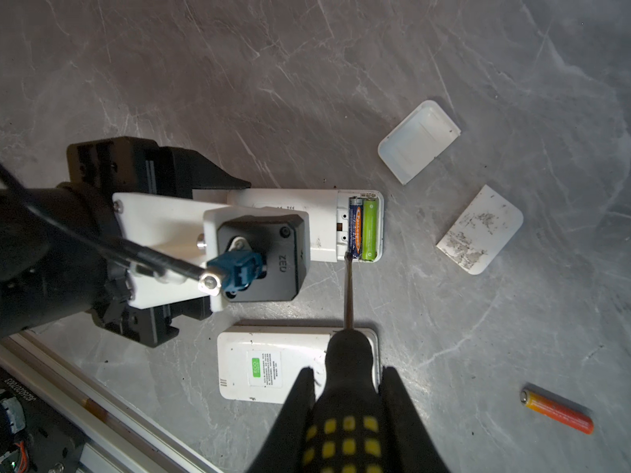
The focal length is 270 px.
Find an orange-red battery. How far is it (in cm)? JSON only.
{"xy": [549, 408], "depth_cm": 18.4}
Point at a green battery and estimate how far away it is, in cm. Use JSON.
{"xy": [370, 204], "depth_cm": 20.1}
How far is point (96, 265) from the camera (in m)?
0.122
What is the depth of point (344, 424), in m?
0.063
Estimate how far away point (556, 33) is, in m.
0.191
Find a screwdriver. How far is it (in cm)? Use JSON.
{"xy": [344, 439], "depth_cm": 6.0}
